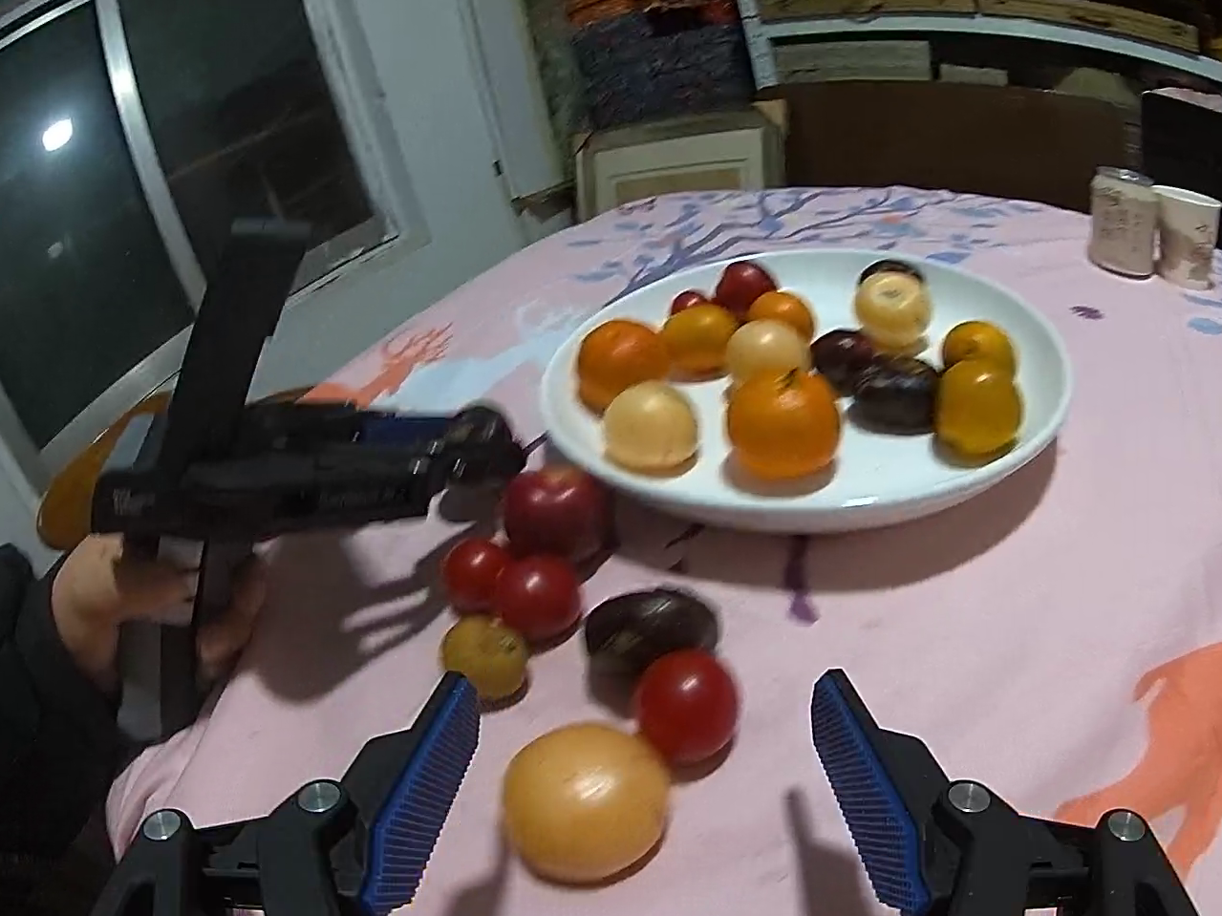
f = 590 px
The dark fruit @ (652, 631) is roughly 20 mm across.
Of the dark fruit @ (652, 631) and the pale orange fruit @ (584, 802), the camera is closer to the pale orange fruit.
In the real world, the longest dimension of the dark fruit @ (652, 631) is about 39 mm.
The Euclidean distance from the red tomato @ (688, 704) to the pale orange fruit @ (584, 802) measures 37 mm.
